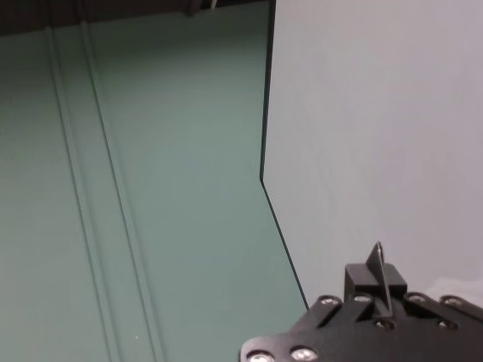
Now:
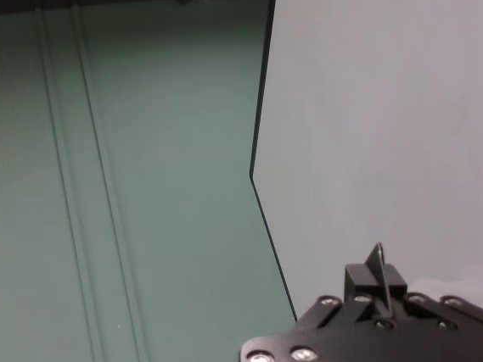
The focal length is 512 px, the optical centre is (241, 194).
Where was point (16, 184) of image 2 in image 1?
[31, 198]
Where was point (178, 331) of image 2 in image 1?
[195, 339]
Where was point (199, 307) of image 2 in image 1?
[215, 314]
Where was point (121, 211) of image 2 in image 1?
[135, 221]
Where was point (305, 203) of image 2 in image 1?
[314, 198]
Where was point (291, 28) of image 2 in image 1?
[292, 22]
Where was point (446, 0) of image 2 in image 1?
out of view
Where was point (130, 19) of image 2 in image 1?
[138, 32]
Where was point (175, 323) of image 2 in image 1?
[192, 331]
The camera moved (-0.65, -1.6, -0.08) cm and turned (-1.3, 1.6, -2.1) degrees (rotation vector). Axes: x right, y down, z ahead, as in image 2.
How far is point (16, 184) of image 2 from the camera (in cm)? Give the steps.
In image 1: (31, 198)
Lens distortion: small
Without the rotation = (31, 198) rotated by (1.3, -1.6, 2.1) degrees = (14, 178)
Shift in y = 178 - 184 = -6 px, too small to triangulate
Depth by eye ≈ 153.1 cm
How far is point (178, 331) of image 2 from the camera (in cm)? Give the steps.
In image 1: (195, 339)
Lens distortion: small
Without the rotation = (195, 339) rotated by (1.3, -1.6, 2.1) degrees = (176, 325)
Shift in y = 325 - 331 = -6 px, too small to triangulate
Depth by eye ≈ 143.3 cm
